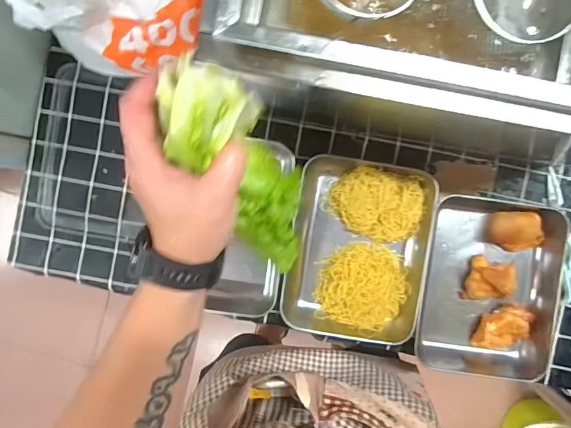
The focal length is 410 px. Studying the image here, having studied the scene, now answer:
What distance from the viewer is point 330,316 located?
623mm

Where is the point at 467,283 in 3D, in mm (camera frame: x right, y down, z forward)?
(274, 105, 603)

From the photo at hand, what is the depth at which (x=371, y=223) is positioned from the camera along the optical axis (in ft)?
1.949

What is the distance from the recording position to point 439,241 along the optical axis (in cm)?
61.2

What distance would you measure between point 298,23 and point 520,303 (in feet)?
1.709

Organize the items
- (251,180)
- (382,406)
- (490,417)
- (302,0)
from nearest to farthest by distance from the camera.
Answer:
(251,180) < (302,0) < (382,406) < (490,417)

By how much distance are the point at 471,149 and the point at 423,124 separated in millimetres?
84

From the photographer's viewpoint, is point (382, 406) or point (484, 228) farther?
point (484, 228)

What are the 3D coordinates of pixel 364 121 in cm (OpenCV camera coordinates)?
(12.1, -14.1, 60.9)

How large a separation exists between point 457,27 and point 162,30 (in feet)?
1.126

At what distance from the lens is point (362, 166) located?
1.958 ft

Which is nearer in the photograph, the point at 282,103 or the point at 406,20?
the point at 406,20

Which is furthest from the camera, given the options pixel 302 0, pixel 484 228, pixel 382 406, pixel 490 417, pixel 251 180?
pixel 490 417

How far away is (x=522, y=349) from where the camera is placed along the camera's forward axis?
60.5 centimetres

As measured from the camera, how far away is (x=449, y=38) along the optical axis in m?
0.430

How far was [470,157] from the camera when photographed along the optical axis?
0.605 meters

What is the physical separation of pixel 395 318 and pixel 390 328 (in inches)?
0.64

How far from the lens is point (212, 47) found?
39.4cm

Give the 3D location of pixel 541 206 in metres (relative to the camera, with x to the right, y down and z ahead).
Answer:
(0.378, -0.012, 0.580)

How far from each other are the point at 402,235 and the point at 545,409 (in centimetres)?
98.9

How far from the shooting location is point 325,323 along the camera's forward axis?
625 mm

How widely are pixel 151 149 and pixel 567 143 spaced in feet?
2.017

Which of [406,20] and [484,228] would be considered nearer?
[406,20]
